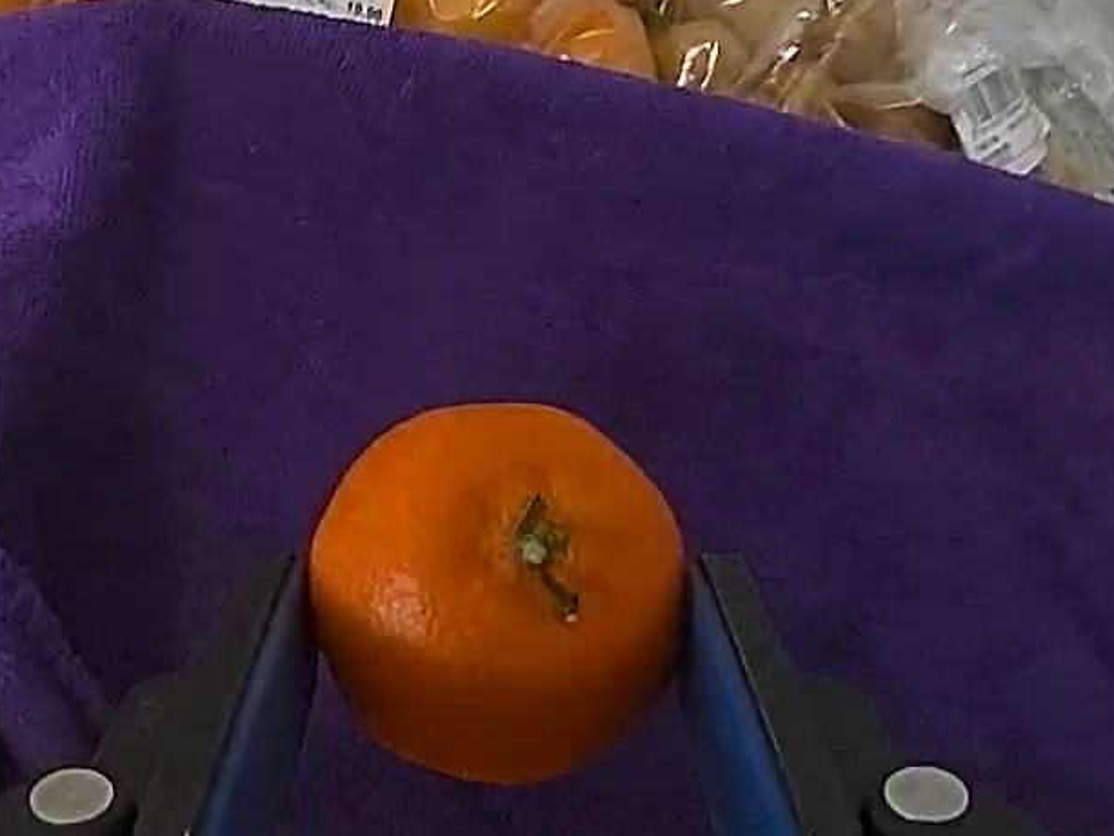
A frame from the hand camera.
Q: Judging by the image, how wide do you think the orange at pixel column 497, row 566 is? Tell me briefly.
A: roughly 3.7 cm
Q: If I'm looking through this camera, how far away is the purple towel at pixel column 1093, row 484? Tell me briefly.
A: It's roughly 22.3 cm from the lens.
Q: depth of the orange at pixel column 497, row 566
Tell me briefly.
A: 10.4 cm from the camera.
